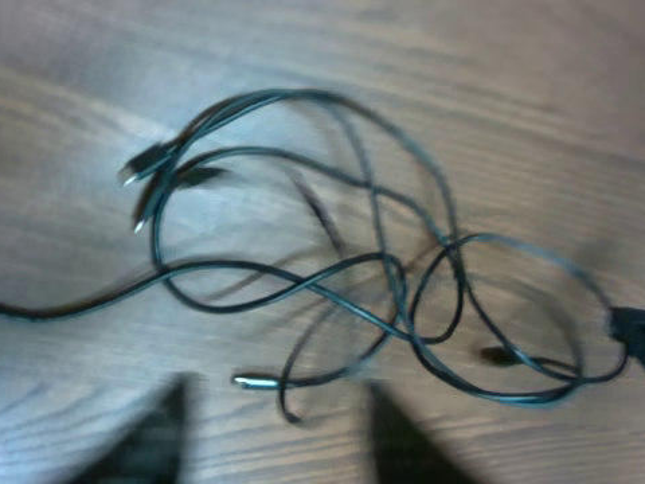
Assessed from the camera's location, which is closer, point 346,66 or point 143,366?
point 143,366

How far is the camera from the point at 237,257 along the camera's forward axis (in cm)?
27.8

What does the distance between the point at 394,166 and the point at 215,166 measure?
132 mm

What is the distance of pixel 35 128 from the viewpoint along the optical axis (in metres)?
0.215

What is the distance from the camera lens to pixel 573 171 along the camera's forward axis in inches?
16.32

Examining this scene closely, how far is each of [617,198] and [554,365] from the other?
17.6 centimetres

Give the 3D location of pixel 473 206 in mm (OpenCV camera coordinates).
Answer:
(121, -29, 365)

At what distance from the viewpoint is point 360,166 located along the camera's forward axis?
0.309 meters

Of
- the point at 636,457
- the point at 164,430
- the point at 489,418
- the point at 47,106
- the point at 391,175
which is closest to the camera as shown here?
the point at 164,430

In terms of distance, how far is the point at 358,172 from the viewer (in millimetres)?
309

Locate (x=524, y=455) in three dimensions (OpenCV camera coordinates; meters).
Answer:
(0.203, 0.216, 0.456)

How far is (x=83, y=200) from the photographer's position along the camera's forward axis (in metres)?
0.231

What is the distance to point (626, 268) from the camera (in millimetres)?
480

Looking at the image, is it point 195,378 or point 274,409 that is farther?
point 274,409

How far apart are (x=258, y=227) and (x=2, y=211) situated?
143 mm

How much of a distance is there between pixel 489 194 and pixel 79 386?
331 mm

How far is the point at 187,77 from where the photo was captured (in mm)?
246

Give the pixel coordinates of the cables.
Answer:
[298, 256]
